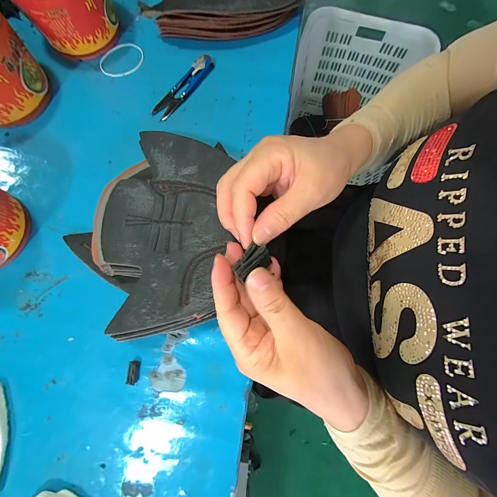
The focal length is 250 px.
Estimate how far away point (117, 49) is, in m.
0.325
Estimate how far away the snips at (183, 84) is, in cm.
31.3
